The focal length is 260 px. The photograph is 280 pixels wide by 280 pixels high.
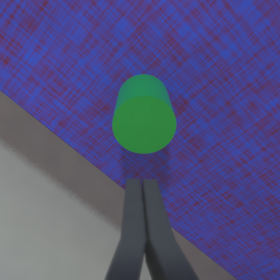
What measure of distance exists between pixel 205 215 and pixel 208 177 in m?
0.042

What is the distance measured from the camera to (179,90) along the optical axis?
0.609 ft

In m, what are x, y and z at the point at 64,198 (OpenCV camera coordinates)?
(-0.110, 0.086, 0.374)

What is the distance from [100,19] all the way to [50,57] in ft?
0.139

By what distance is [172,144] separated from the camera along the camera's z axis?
0.675 feet

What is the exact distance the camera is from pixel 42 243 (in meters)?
0.297

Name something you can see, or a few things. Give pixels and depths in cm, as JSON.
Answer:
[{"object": "cylinder", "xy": [143, 115], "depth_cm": 14.5}]

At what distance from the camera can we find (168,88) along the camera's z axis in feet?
0.606

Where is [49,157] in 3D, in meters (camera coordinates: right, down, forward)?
(-0.145, 0.028, 0.407)

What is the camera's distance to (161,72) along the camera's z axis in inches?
7.07

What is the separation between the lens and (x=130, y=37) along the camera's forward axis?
6.64 inches

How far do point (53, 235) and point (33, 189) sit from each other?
6.7 cm

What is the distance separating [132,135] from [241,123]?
0.091m

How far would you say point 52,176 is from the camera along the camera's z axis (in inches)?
15.14

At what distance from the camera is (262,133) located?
20.2 centimetres
